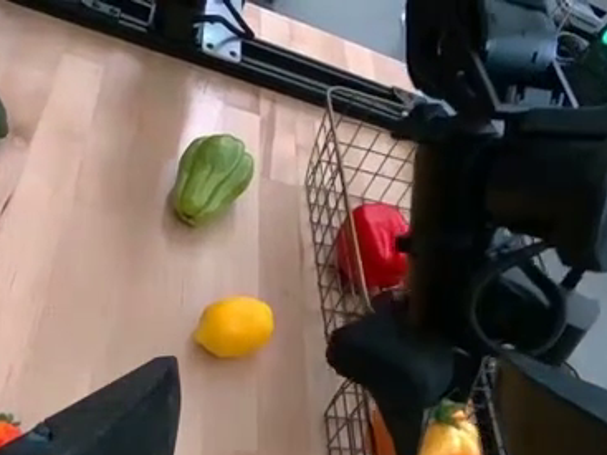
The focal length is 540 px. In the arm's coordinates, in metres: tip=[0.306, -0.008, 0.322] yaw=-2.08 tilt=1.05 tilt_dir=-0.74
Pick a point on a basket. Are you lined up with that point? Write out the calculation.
Basket: at (424, 434)
Where the gripper would land if lowered straight down: below the picture
Offset right in the picture ≈ 0.161 m
Offset up in the picture ≈ 0.087 m
Picture right, in the arm's axes = (cos(yaw), sin(yaw)) = (cos(-2.08), sin(-2.08)) = (-0.487, -0.873)
Picture up, in the arm's axes = (-sin(yaw), cos(yaw)) = (0.873, -0.487)
Move = offset right × picture right + offset up × picture up = 0.161 × (-0.487, -0.873) + 0.087 × (0.873, -0.487) = (-0.002, -0.183) m
Target = tip + move = (0.306, -0.008) + (-0.002, -0.183) = (0.304, -0.191) m
Distance to move = √((-0.002)² + (-0.183)²) = 0.183 m
Lined up (within 0.02 m)? 0.183 ≥ 0.02, so no
